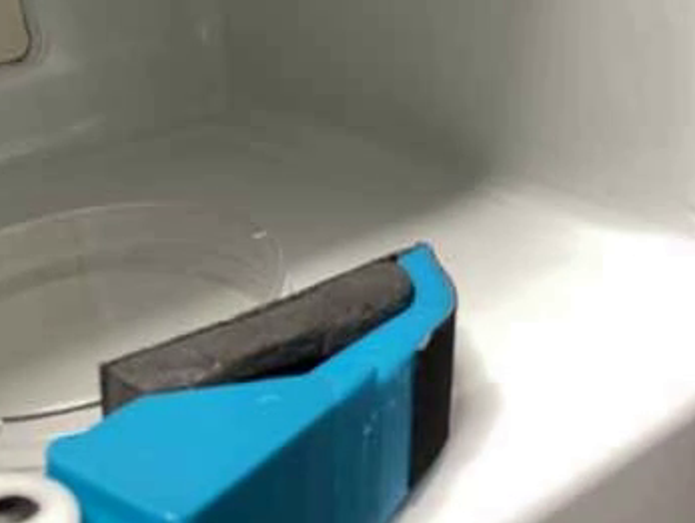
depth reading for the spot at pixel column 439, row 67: 23.5 cm
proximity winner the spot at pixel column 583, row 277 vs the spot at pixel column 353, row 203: the spot at pixel column 583, row 277
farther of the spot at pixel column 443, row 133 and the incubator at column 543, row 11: the spot at pixel column 443, row 133
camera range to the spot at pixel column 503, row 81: 21.9 cm
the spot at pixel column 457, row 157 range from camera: 23.9 cm
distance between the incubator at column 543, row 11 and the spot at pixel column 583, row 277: 6.2 cm
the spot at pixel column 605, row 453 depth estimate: 14.1 cm
